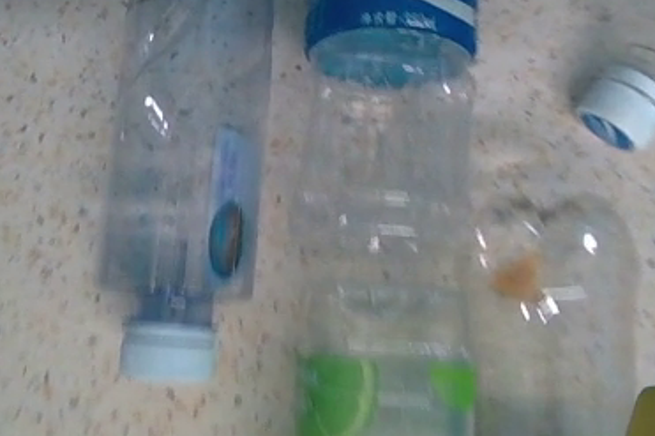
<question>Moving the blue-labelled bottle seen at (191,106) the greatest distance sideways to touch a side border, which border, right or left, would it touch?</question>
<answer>right</answer>
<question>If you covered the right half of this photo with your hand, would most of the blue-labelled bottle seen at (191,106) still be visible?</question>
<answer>yes</answer>
